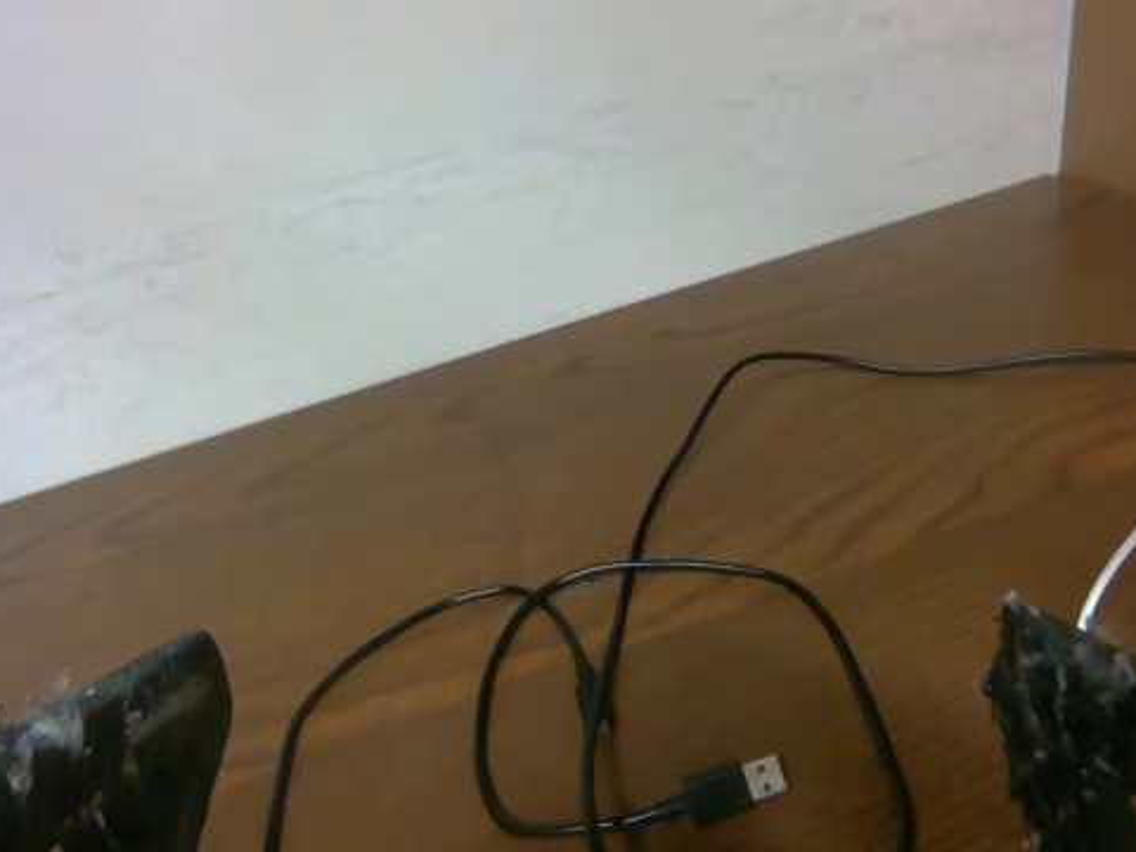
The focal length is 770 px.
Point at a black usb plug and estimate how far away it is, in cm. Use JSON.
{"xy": [723, 791], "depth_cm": 25.6}
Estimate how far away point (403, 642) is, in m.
0.357
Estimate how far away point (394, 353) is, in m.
0.597
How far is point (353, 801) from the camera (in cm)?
29.0
